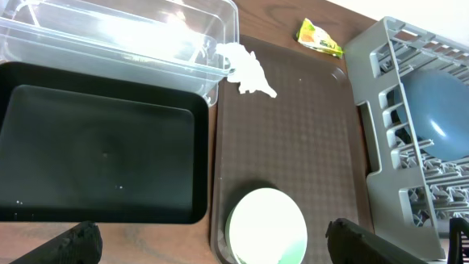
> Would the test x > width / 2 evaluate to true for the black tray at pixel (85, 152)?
no
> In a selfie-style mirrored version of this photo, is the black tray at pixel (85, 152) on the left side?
no
